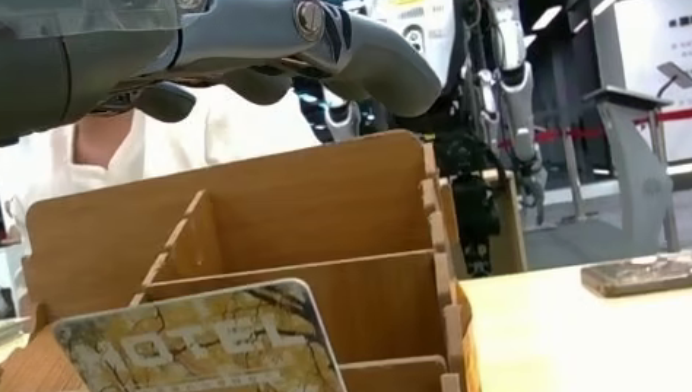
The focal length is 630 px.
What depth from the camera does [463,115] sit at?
82.87 inches

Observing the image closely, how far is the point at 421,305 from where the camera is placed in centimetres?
19.2

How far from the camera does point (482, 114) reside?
2129mm

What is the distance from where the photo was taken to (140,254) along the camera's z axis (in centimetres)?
28.3

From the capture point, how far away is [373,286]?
0.635 feet

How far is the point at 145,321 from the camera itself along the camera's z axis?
0.383 ft

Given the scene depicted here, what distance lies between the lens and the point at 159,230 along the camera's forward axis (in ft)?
0.919

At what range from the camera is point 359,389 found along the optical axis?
15.1 cm
